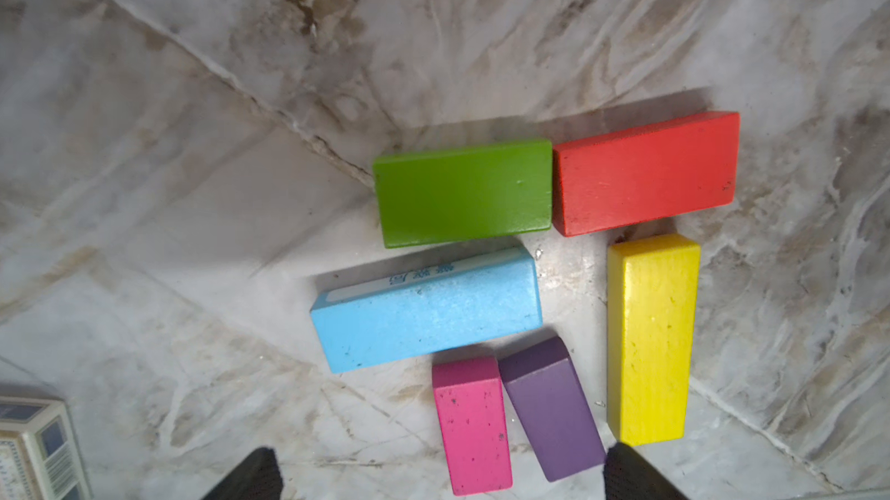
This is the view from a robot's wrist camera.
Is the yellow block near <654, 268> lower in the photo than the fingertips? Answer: no
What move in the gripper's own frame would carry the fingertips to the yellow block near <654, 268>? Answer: 8.1 cm right, 1.8 cm up and 6.2 cm forward
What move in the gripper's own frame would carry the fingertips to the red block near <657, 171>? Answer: 7.4 cm right, 5.3 cm up and 6.3 cm forward
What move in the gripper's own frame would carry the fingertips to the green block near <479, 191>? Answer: 1.3 cm right, 4.7 cm up and 6.0 cm forward
